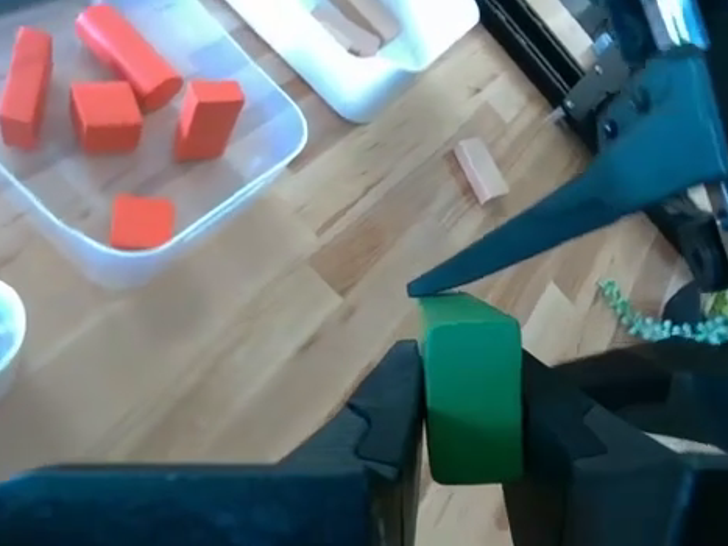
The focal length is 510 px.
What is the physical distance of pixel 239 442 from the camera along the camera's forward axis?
0.305 meters

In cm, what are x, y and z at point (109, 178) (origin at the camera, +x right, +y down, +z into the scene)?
(-15.5, -5.8, 32.5)

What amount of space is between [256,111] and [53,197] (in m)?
0.150

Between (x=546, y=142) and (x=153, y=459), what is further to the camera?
(x=546, y=142)

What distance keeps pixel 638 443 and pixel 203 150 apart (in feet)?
1.092

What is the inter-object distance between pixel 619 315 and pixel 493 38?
1.123 ft

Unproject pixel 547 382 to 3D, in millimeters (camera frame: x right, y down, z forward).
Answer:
(31, 18, 81)

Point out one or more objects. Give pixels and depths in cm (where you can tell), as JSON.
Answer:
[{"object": "green block", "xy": [468, 392], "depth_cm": 7.7}, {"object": "clear bin", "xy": [144, 150]}]

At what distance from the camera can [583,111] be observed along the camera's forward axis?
22.10 inches

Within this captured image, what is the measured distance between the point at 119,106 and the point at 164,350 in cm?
14.5

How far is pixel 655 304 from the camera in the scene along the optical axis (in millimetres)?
530

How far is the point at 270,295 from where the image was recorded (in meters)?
0.345

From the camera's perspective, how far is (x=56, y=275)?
0.296 meters

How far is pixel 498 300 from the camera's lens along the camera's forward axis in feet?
1.420

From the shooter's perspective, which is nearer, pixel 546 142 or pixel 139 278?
pixel 139 278

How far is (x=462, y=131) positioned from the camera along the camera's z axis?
48.9cm

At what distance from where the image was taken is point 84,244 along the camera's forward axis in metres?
0.253

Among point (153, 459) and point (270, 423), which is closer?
point (153, 459)
